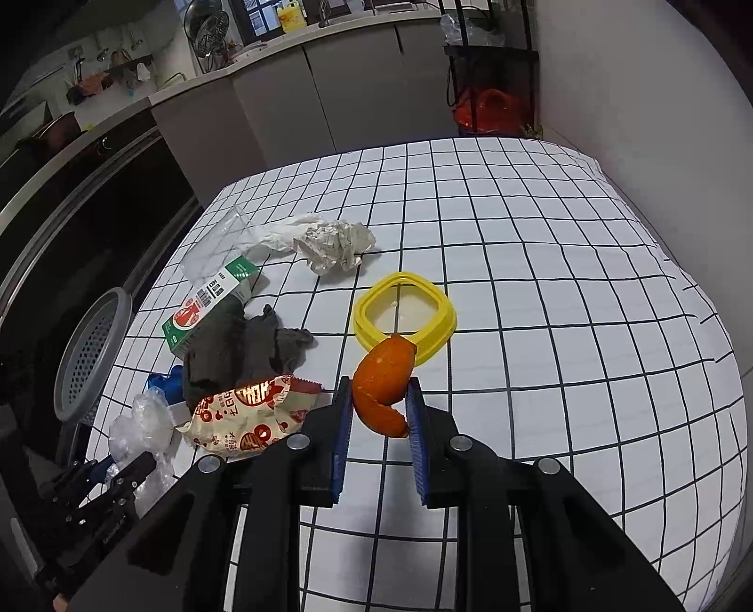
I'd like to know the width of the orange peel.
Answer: 0.8 inches
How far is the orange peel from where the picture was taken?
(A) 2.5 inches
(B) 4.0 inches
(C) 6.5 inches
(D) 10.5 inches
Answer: B
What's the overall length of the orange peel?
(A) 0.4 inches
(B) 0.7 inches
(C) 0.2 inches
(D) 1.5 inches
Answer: D
